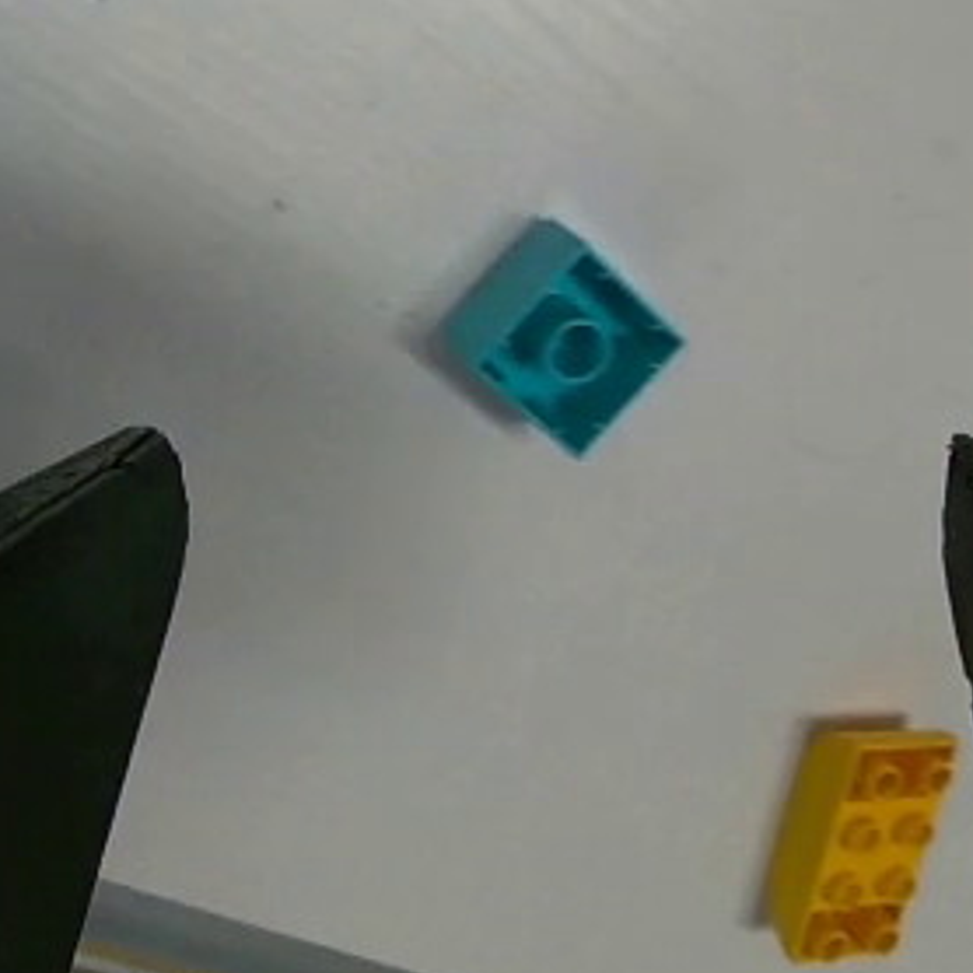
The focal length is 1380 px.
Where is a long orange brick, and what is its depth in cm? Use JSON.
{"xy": [862, 831], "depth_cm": 33.3}
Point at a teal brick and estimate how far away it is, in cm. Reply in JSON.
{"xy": [565, 337], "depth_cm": 26.4}
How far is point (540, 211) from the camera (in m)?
0.27
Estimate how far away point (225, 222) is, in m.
0.25
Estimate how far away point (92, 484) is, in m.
0.12
